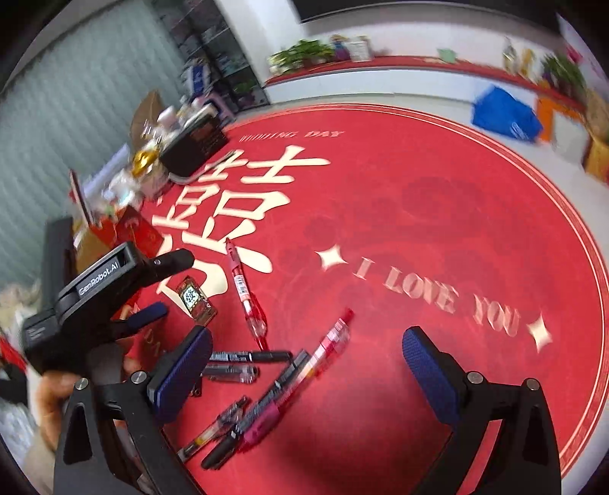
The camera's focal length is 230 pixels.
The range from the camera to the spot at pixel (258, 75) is 1.550 m.
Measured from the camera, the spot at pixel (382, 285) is 0.178 m away.
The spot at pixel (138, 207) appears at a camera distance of 0.467 m.
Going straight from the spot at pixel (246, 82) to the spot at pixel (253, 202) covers 2.172 m.
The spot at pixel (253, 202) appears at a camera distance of 0.296 m.
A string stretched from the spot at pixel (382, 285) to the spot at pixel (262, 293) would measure 0.107 m.
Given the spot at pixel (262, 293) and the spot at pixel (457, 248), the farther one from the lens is the spot at pixel (262, 293).
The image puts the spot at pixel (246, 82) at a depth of 1.685 m.
